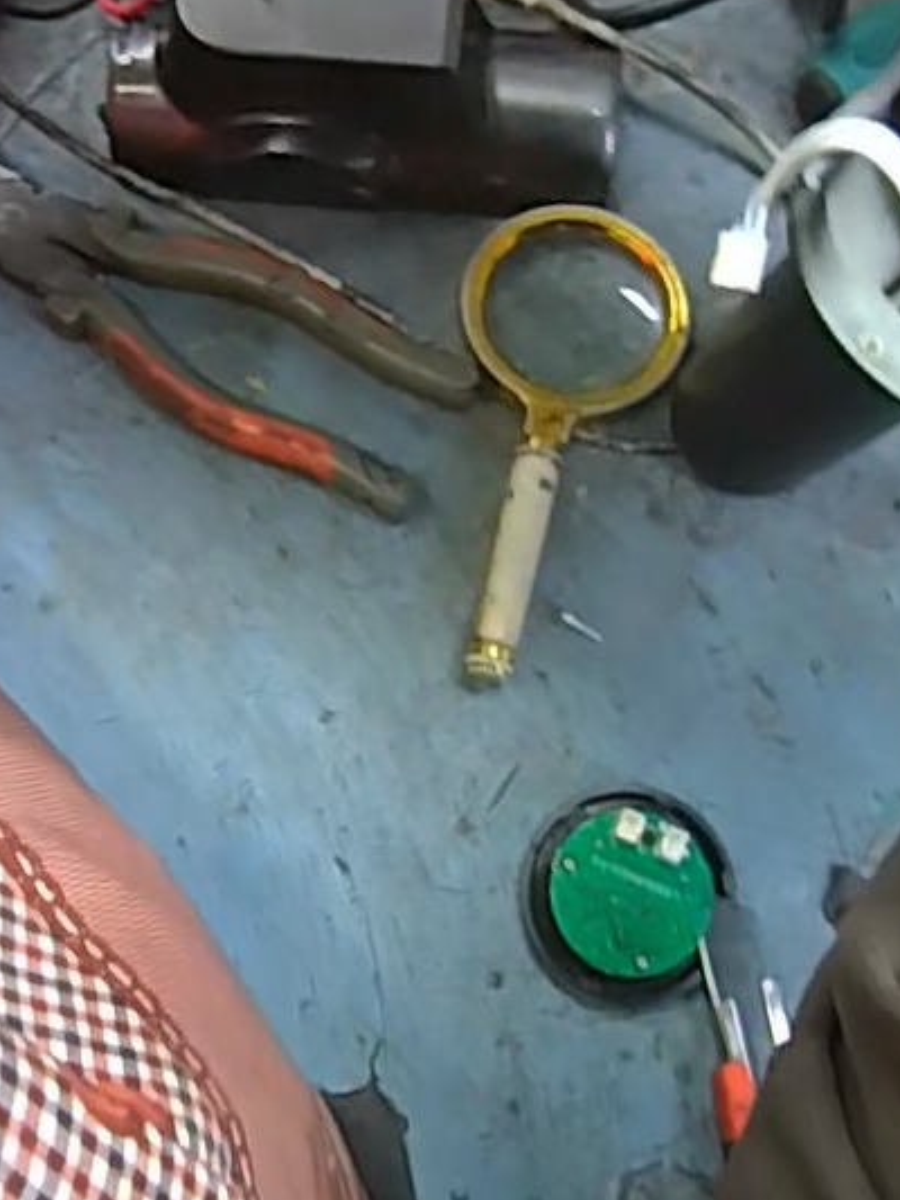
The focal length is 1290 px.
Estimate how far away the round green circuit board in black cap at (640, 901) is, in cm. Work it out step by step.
Opposite edges: (627, 789), (627, 1012)
Actual size ~ 6.2 cm
Apparent size = 1012 - 789 = 223 px
Distance from the camera = focal length * actual size / apparent size = 1290 * 6.2 / 223 = 35.9 cm
